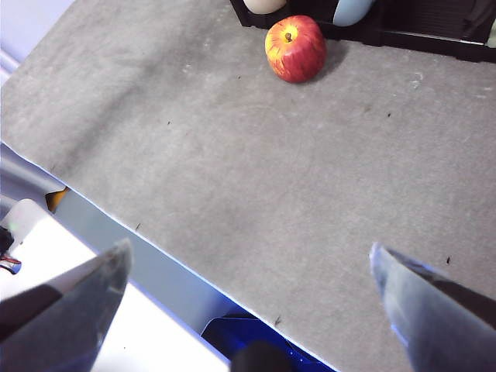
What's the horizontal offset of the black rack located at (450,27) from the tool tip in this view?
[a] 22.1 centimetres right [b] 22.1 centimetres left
a
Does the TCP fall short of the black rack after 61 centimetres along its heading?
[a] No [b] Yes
a
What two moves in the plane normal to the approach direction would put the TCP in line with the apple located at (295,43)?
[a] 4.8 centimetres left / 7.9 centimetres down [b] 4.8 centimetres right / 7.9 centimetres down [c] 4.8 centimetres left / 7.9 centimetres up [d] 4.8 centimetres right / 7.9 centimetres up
d
